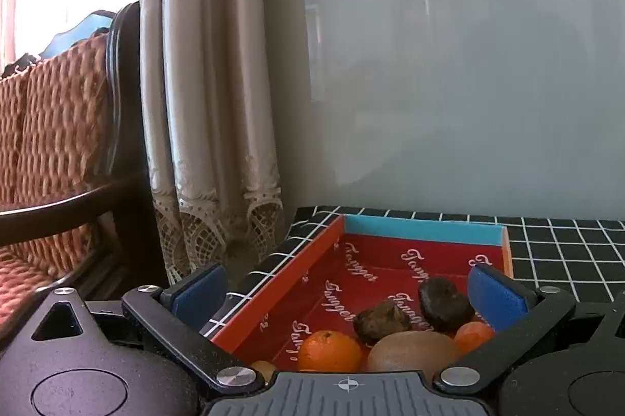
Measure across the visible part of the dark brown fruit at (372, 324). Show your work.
Physical span ≈ 3.9 cm
Edge pixels: (355, 332), (404, 312)
Span in pixels = sqrt((404 - 355)^2 + (332 - 312)^2) = 53 px
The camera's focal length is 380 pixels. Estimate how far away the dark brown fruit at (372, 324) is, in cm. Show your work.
Depth = focal length * physical span / span in pixels = 380 * 3.9 / 53 = 28.0 cm
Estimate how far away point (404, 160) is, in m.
0.571
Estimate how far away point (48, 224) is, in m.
0.400
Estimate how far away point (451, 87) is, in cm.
52.3
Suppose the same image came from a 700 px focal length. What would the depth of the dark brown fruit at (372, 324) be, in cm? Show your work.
Depth = focal length * physical span / span in pixels = 700 * 3.9 / 53 = 51.5 cm
